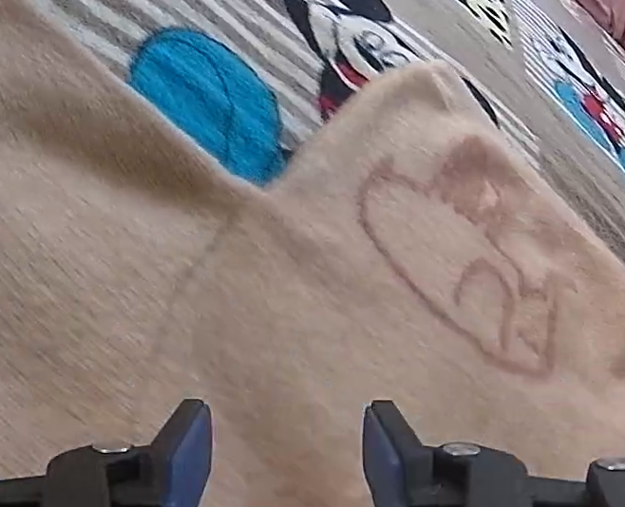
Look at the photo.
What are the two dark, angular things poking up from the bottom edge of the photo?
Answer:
They are the jaws of a gripper.
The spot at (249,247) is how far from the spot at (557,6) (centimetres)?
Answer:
103.0
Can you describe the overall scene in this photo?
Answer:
A soft tan cloth with a reddish-brown outlined design lies spread over a striped fabric with colourful cartoon prints. The dark jaws of a gripper reach in from the bottom edge, and a bit of pink fabric shows in the top right corner.
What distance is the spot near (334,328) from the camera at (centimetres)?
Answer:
24.7
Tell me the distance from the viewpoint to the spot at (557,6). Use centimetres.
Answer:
108.3
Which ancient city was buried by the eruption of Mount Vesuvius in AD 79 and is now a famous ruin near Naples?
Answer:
Pompeii
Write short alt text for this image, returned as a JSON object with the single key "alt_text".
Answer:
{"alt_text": "Gripper jaws over a tan cloth lying on striped fabric with cartoon prints"}
